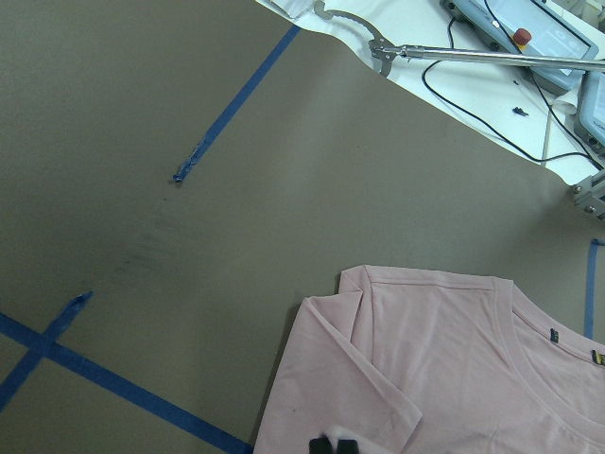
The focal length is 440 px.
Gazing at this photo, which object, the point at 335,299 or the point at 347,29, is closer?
the point at 335,299

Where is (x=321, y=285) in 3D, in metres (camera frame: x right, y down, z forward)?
(0.015, 0.044, 0.352)

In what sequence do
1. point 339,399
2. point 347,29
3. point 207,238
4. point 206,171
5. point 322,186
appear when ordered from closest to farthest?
point 339,399, point 207,238, point 206,171, point 322,186, point 347,29

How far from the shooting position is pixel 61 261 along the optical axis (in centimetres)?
29.8

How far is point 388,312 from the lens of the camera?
35.8 cm

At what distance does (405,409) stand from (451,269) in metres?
0.137

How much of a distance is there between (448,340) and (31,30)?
0.441m

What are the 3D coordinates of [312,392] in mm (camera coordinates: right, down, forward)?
(7, 114, 308)

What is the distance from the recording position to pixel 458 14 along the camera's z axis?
0.804m

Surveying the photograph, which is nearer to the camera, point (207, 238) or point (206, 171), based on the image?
point (207, 238)

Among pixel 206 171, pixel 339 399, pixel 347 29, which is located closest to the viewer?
pixel 339 399

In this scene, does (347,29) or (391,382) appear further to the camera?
(347,29)

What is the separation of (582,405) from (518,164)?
0.258m

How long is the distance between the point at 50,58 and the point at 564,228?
0.528 meters

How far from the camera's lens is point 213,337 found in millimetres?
306

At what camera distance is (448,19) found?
80.4cm

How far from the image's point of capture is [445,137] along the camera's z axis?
48.3 centimetres

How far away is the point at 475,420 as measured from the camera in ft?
1.112

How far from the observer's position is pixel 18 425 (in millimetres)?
250

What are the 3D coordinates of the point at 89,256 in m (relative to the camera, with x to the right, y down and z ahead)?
(-0.148, 0.019, 0.305)

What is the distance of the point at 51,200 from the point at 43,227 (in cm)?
2.2

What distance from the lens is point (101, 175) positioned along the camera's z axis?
0.336 metres

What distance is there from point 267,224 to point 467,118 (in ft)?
1.524
